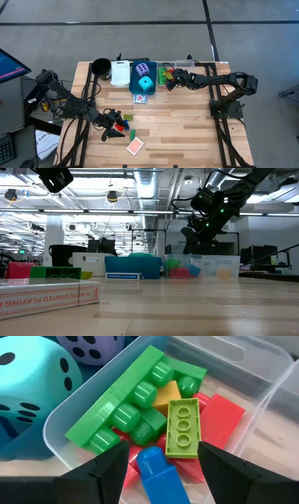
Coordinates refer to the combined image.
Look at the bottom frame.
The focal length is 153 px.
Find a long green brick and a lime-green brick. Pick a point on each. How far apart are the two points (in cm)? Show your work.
Long green brick: at (124, 406), depth ≈ 14.9 cm
Lime-green brick: at (183, 428), depth ≈ 15.3 cm
Gap across the image ≈ 6.3 cm
Depth gap = 15.3 − 14.9 = 0.4 cm
Distance = √(gap across the image² + depth gap²) = √(6.3² + 0.4²) = 6.3 cm
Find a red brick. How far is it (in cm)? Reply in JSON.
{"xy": [222, 412], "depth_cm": 16.7}
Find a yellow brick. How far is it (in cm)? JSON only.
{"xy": [168, 396], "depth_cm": 17.9}
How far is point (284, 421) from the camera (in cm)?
19.5
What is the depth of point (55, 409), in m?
0.129
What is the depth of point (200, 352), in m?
0.209
